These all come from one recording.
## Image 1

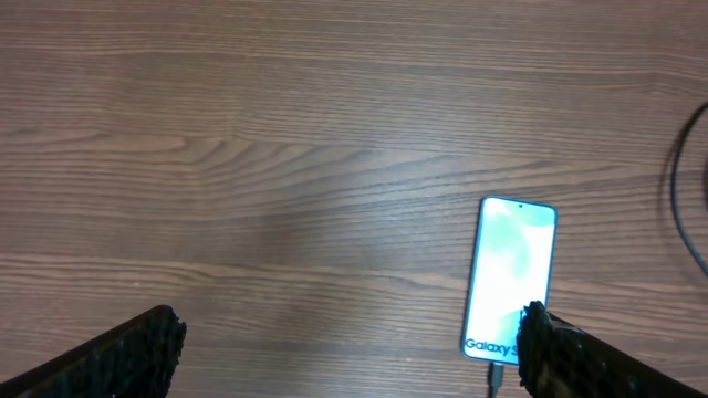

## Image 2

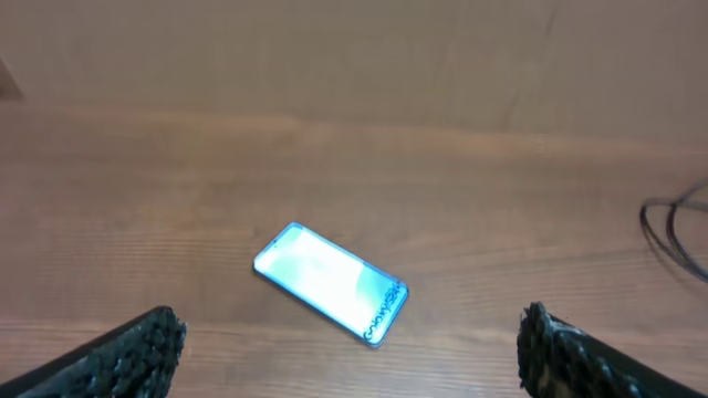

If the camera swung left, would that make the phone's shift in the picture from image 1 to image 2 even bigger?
no

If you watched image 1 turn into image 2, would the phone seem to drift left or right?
left

